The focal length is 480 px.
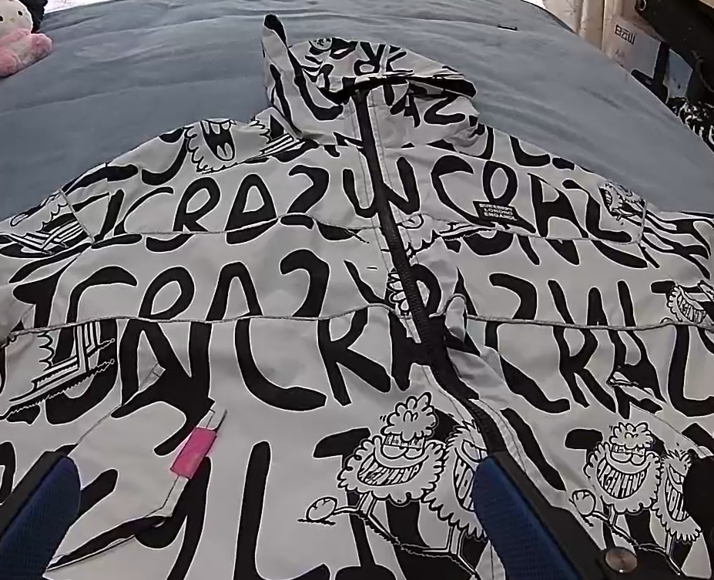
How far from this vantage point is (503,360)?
0.300 metres

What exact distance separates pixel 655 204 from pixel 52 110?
806 millimetres

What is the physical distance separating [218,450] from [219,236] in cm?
19.1

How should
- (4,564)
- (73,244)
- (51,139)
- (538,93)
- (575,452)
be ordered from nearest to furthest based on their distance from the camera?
(4,564) → (575,452) → (73,244) → (51,139) → (538,93)

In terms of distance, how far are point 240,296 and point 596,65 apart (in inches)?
32.21

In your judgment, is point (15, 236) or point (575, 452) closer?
point (575, 452)

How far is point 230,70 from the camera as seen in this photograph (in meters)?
0.623

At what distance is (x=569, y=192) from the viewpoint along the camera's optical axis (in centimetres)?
46.2

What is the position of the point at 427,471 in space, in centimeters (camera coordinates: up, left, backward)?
(-8.7, -3.7, -21.9)

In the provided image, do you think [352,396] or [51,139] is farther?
[51,139]

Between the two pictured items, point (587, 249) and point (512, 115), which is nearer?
point (587, 249)

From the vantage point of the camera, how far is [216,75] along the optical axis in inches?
24.24

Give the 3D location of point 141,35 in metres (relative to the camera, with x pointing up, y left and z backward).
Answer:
(0.496, 0.383, -0.743)

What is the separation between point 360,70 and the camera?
0.621m

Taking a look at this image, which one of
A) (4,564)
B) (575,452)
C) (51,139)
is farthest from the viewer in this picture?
(51,139)

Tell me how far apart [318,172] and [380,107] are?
12.4cm

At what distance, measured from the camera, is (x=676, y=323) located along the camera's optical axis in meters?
0.332

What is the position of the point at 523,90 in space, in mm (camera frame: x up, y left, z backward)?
(291, -253, -629)

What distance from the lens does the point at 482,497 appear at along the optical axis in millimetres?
105

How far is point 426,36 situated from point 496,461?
0.808m

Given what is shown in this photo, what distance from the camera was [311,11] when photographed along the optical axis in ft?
2.676

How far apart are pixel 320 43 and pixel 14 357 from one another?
0.574 m

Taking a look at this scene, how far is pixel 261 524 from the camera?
210 millimetres
